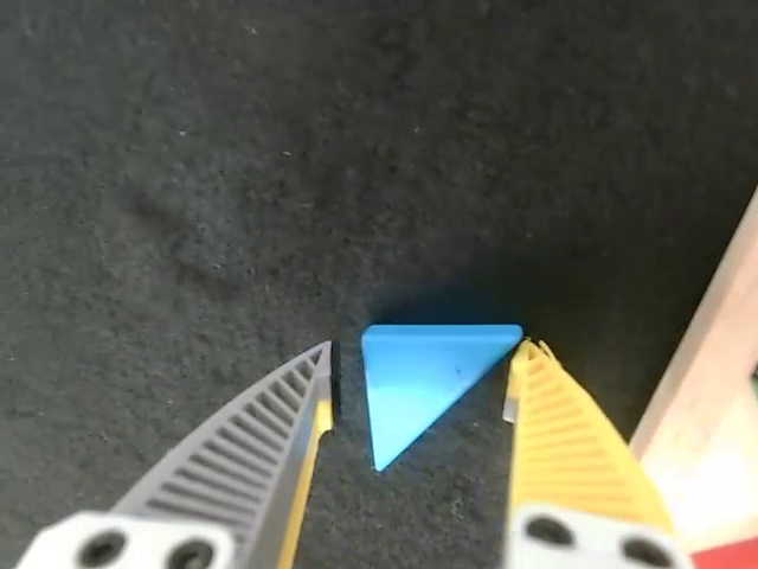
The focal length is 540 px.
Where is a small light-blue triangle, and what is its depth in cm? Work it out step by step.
Location: (415, 384)
Endpoints: (379, 324), (453, 403)
Apparent size = sqrt((453 - 379)^2 + (403 - 324)^2) = 108 px
Actual size ≈ 2.5 cm
Depth = focal length * actual size / apparent size = 540 * 2.5 / 108 = 12.5 cm
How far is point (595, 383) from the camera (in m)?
0.122
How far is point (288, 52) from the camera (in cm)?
12.2
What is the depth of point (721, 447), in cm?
11.2
